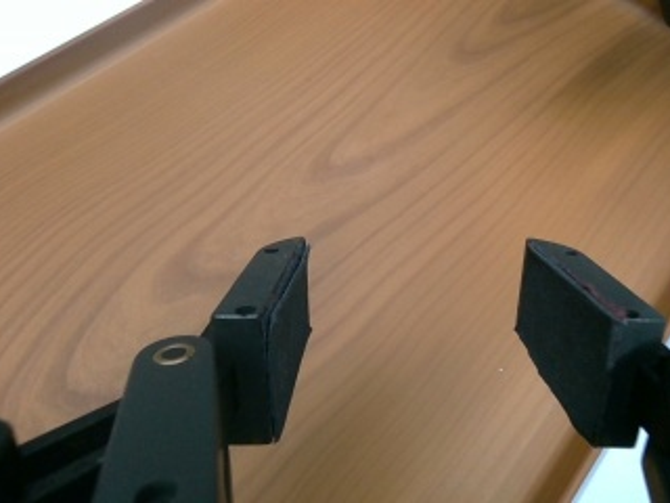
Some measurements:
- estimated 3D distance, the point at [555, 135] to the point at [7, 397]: 23.7 cm
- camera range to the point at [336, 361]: 16.0 cm
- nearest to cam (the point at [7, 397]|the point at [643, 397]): the point at [643, 397]
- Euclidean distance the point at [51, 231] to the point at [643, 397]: 19.6 cm
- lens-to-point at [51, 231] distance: 18.1 cm
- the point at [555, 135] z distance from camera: 20.4 cm
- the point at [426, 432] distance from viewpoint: 15.0 cm
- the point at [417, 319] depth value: 16.7 cm
